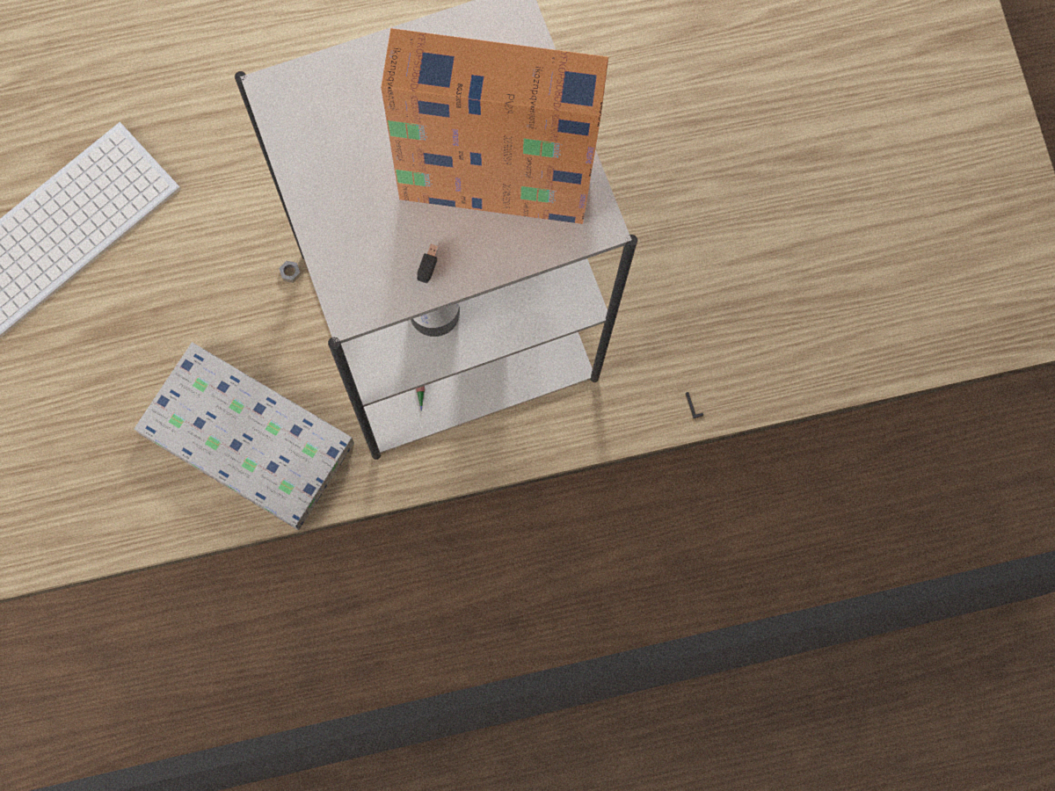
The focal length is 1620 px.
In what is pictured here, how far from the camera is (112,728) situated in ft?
8.816

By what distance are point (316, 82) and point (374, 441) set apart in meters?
0.568

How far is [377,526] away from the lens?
277.1cm

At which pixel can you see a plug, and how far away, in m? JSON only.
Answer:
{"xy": [427, 264], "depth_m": 1.607}

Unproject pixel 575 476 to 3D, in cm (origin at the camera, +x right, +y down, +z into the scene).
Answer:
(8.3, 14.1, 279.7)

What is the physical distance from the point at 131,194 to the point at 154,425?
0.337 m

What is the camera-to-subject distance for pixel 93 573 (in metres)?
2.144

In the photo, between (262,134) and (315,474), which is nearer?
(262,134)

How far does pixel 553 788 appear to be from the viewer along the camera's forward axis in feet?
8.796

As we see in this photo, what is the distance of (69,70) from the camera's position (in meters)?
2.301

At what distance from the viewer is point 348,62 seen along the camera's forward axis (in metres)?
1.666

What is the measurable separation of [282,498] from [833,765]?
1118mm

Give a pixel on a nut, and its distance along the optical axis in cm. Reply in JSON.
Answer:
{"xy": [285, 267], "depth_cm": 223.4}

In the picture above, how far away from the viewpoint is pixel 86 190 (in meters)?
2.244

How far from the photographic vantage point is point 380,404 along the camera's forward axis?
2.192 m

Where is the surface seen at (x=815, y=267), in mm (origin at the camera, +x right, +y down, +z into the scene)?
(402, -179, 2260)

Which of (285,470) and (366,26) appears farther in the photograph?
(366,26)

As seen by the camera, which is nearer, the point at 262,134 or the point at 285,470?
the point at 262,134

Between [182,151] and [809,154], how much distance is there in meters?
0.886
